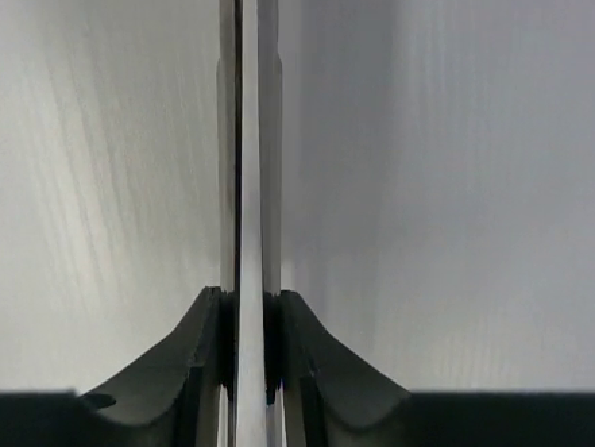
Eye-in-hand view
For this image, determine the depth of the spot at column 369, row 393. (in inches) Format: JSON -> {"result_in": 3.0}
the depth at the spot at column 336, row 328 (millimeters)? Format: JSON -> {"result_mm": 181}
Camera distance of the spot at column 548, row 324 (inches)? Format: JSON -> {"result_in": 7.2}
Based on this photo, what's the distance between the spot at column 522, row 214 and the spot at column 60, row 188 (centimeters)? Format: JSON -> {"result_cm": 14.0}
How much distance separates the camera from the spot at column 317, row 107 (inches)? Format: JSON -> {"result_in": 5.8}
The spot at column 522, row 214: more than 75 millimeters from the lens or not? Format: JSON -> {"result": true}
